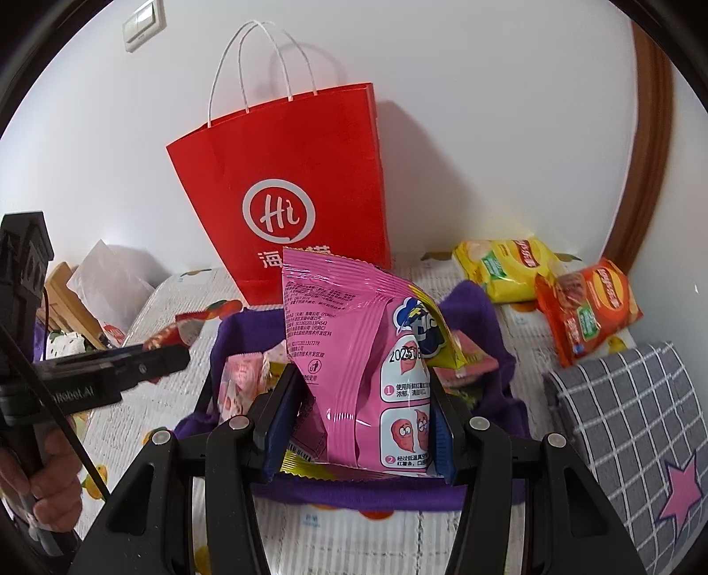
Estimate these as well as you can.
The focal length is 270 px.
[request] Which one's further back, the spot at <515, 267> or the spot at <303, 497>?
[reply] The spot at <515, 267>
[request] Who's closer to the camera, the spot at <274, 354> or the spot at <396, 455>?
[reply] The spot at <396, 455>
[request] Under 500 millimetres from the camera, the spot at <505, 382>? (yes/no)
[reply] Yes
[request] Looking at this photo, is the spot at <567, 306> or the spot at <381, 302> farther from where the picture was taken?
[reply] The spot at <567, 306>
